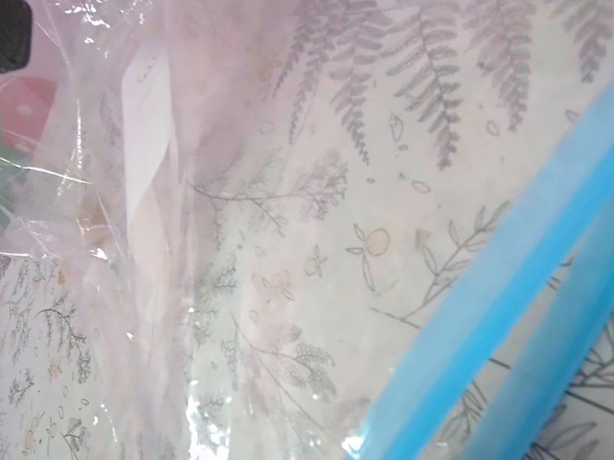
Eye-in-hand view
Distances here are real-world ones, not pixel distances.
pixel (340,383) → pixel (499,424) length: 5 cm
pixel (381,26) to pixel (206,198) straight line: 10 cm
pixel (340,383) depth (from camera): 14 cm
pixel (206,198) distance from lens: 23 cm
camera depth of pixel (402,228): 14 cm
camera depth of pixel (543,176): 12 cm
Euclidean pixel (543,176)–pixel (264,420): 11 cm
